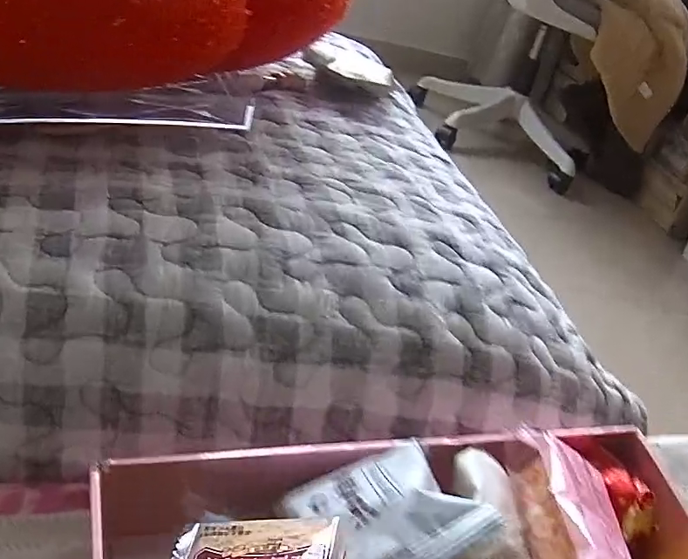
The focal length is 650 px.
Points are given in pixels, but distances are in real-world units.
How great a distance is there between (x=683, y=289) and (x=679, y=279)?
0.05 meters

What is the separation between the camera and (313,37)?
1.216 feet

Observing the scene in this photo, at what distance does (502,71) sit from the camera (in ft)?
6.36

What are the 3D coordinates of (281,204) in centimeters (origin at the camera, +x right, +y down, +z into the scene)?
(-2.9, -3.6, 30.7)

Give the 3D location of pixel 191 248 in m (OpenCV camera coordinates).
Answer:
(-0.062, -0.014, 0.265)

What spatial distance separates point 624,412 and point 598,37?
1343 millimetres

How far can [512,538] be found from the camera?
21.3cm

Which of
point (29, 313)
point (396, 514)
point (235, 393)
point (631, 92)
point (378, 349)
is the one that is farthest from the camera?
point (631, 92)

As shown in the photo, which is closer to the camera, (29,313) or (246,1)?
(29,313)

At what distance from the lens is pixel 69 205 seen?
264mm

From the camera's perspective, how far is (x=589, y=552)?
188 millimetres

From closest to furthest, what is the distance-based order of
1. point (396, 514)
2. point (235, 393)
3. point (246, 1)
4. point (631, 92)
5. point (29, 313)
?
1. point (396, 514)
2. point (29, 313)
3. point (235, 393)
4. point (246, 1)
5. point (631, 92)

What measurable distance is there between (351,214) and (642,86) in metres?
1.48

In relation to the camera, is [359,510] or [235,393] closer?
[359,510]

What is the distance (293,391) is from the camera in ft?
0.84

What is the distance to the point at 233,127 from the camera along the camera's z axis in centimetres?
34.3

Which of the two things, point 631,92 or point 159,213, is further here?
point 631,92

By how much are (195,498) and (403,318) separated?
11.9 centimetres

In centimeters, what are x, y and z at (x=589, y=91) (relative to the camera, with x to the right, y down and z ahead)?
(71.4, -57.4, 176.4)

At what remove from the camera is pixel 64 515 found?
222mm

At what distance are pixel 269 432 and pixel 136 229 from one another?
101 mm

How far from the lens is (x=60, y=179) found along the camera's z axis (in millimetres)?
281

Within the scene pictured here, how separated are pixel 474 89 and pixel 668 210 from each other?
63.2 cm
